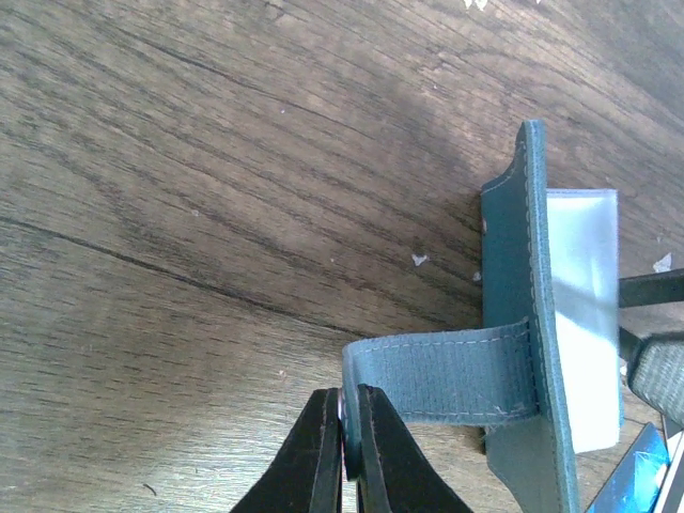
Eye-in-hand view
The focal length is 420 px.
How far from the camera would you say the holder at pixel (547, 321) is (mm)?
103 mm
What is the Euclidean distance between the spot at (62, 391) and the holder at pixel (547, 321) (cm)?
12.3 cm
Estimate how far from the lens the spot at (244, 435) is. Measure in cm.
12.3 cm
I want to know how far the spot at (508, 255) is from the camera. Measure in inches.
5.0 in
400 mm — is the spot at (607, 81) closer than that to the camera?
yes
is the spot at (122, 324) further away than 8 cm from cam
yes
